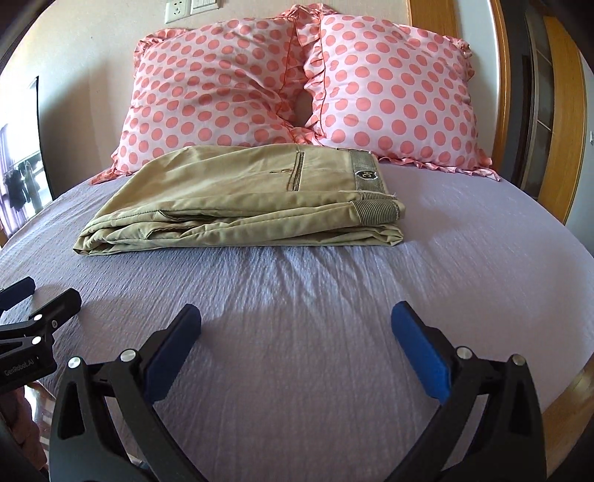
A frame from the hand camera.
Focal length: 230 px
Could you estimate how far the lavender bed sheet seen at column 333, row 297 is from the camera (centimeters)? Number only.
Answer:
12.5
Could you estimate how far the surface at column 240, row 299 is from the camera (centimeters)? Number only.
Answer:
12.5
Find the depth of the surface at column 149, row 104. In centimeters, please. Number only.
Answer:
36.6
does the surface at column 364, row 253 sit closer to the lens than the surface at column 253, row 300 does
Answer:
nope
What is the distance between the camera and the surface at column 298, row 281 (centimeters)? Number only.
Answer:
13.7
Find the depth of the surface at column 346, row 257. In centimeters, please. Number only.
Answer:
15.4
